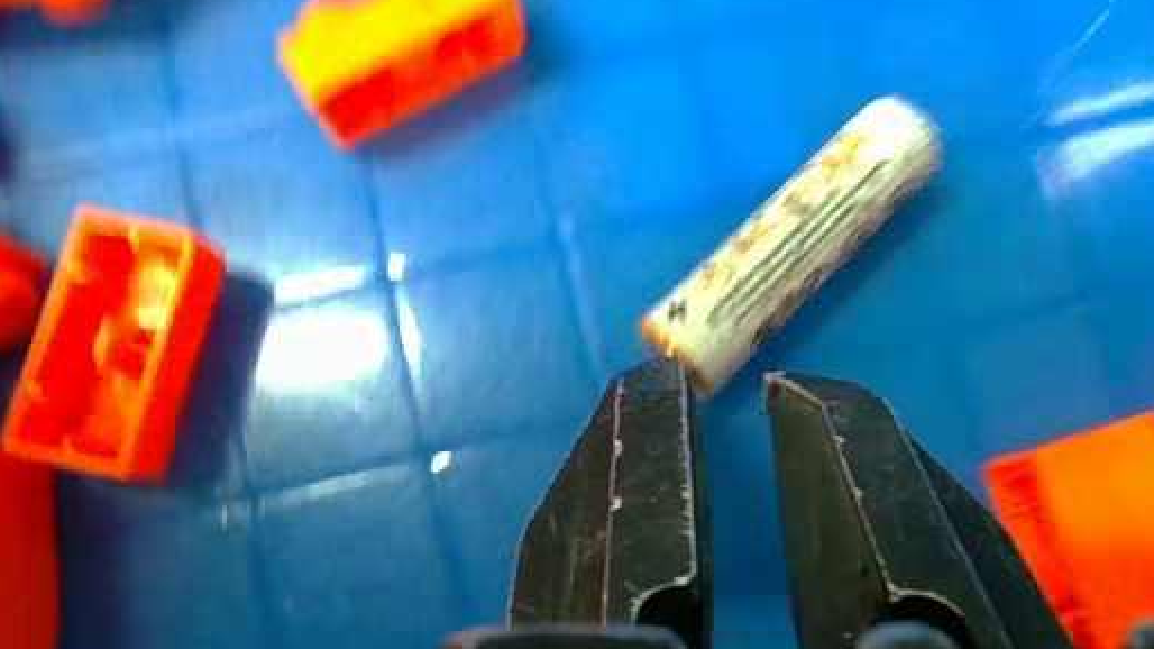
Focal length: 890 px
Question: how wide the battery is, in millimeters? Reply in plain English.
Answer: Close to 13 millimetres.

